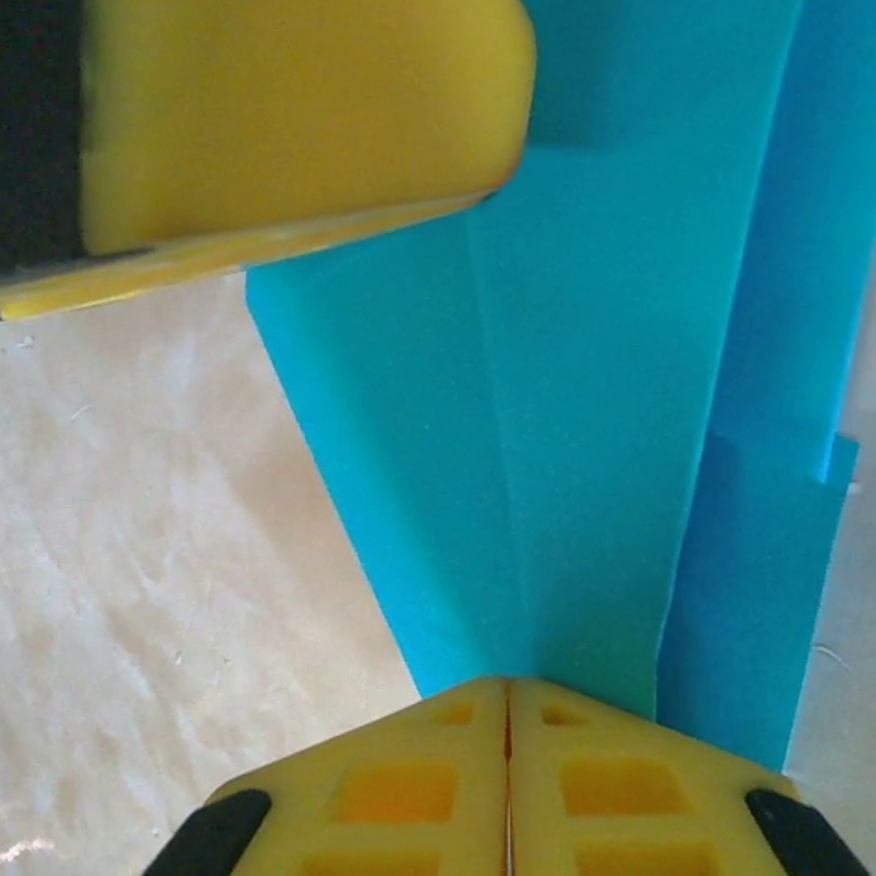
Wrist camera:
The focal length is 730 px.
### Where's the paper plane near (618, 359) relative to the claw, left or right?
right

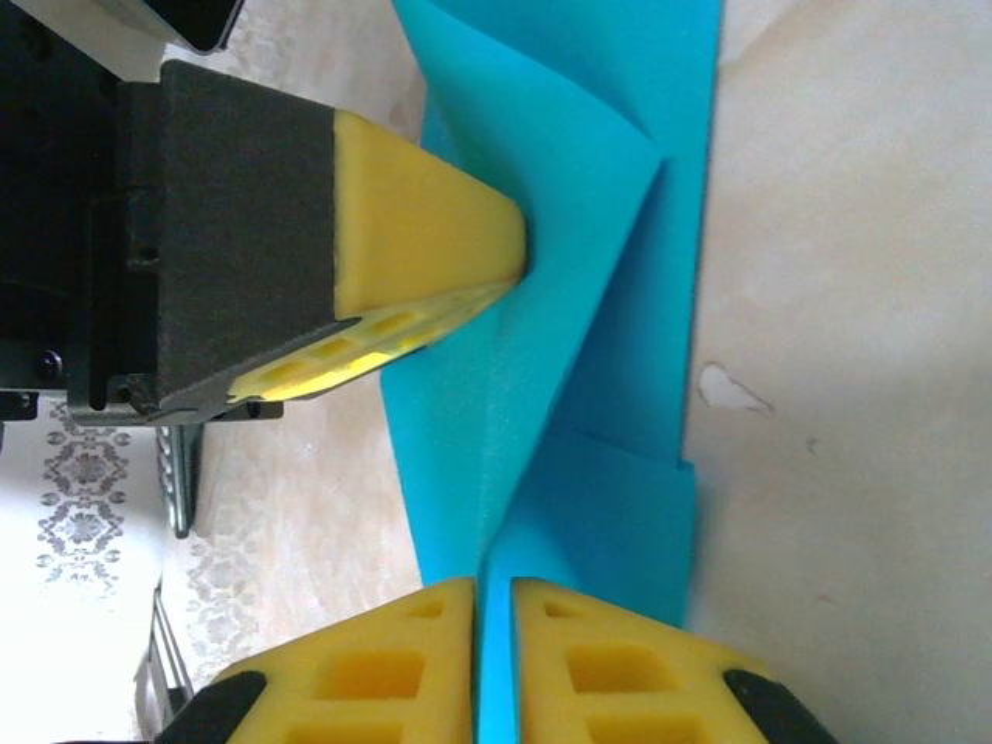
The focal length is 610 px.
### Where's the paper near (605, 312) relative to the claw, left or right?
right

